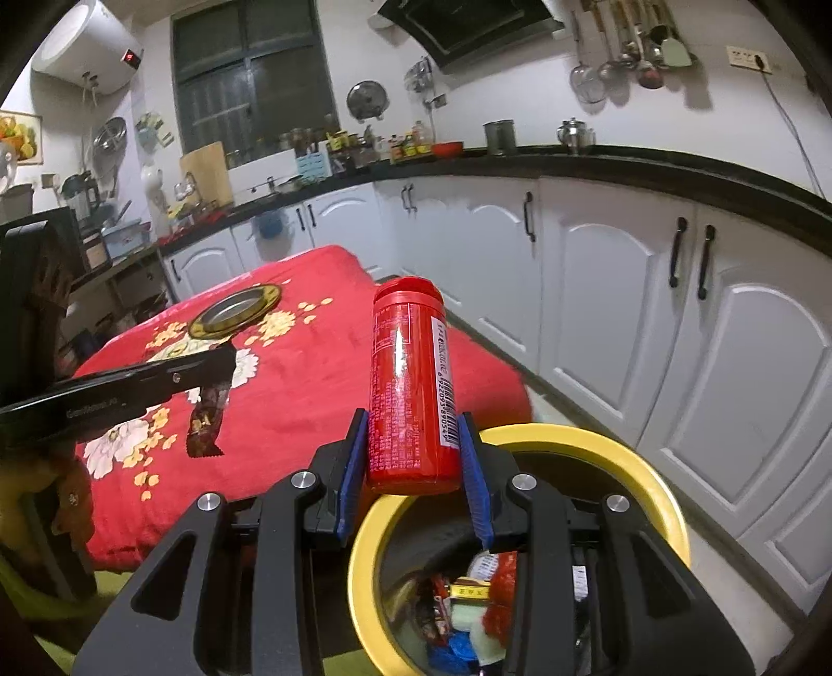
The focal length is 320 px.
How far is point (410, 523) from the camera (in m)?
0.262
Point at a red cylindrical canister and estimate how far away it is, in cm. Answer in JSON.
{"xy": [411, 385], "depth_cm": 11.3}
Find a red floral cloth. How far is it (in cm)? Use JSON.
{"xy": [312, 375], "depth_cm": 33.0}
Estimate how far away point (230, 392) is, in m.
0.323
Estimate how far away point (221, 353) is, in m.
0.154
